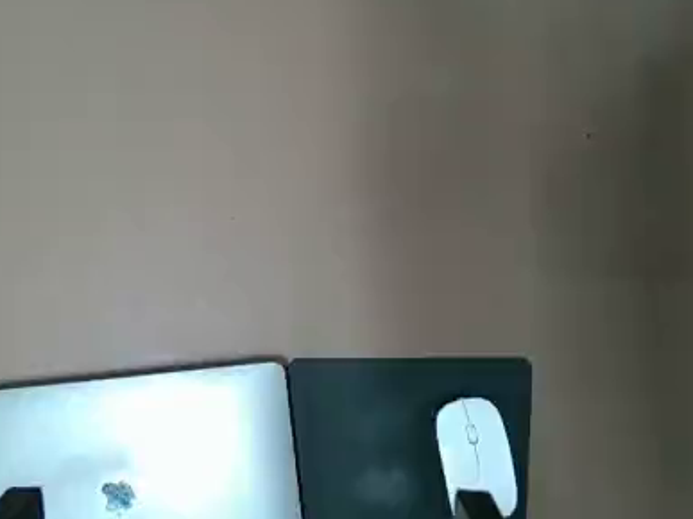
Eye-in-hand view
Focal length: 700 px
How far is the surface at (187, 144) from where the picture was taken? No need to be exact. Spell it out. Fifty-six centimetres.
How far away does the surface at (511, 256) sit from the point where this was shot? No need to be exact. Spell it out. Fifty-nine centimetres.
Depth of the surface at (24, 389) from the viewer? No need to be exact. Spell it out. Fifty-seven centimetres.
